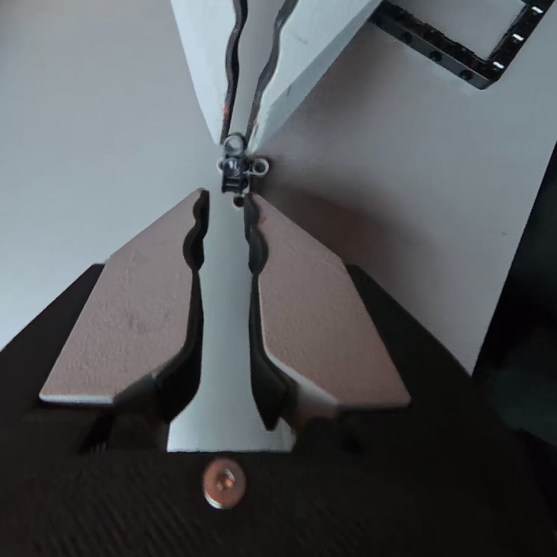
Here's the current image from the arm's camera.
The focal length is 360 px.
Of the pair pixel (440, 391) and the black pin at (238, 166), the one farther out is the black pin at (238, 166).
The scene depth at the white table at (6, 194) is 15.3 cm.
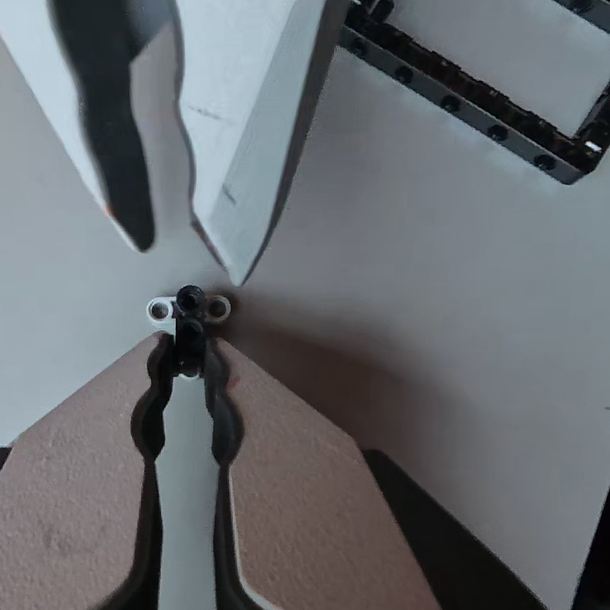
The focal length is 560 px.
Of the pair pixel (369, 10) and the short white beam at (159, 308), the one farther out is pixel (369, 10).
The scene depth at the small black connector at (188, 339) is 14.7 cm.
